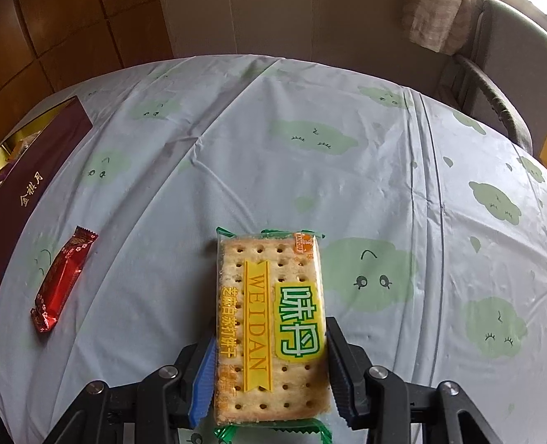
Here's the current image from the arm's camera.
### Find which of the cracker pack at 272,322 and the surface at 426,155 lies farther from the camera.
My answer is the surface at 426,155.

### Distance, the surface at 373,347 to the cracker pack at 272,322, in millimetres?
Roughly 56 mm in a straight line.

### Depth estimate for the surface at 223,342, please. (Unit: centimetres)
Estimated at 9.3 cm.

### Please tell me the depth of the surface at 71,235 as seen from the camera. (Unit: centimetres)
Somewhere near 15.3 cm.

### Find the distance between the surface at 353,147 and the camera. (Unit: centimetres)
It's about 19.3 cm away.

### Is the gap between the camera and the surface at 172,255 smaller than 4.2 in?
no

